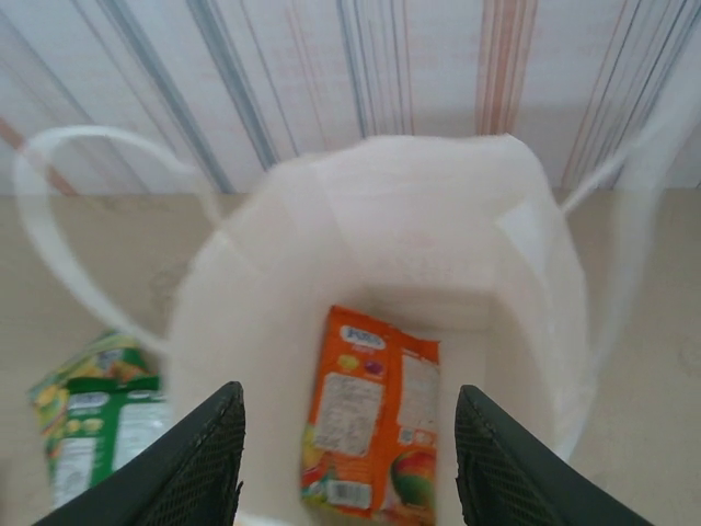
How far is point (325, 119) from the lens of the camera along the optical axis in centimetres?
47.7

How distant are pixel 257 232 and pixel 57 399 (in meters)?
0.369

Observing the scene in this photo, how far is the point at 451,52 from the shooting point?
390 mm

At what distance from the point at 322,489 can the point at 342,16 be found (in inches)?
15.13

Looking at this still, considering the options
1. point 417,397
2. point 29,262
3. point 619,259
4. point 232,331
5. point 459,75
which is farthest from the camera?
point 29,262

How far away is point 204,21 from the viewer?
1.306ft

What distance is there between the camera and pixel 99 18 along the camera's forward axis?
1.346ft

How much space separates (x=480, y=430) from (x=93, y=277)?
615 mm

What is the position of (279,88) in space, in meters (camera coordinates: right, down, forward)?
(-0.071, -0.180, 0.450)

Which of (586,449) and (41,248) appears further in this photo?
(41,248)

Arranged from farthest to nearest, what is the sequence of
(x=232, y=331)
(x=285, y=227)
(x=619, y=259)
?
(x=619, y=259) → (x=285, y=227) → (x=232, y=331)

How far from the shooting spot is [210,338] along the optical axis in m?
0.216

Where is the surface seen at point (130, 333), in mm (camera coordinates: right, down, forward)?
(-262, 88, 517)

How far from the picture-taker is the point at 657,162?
46.0 centimetres

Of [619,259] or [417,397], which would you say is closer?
[417,397]

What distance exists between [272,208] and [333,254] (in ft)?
0.243

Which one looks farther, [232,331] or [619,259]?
[619,259]

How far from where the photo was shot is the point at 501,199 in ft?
0.832

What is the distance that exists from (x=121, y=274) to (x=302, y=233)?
39.7 cm

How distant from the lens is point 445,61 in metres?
0.399

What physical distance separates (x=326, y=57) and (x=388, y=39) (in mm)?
62

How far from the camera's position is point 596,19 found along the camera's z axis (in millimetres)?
347

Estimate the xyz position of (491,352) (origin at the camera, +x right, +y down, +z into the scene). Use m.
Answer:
(0.138, 0.089, 0.416)
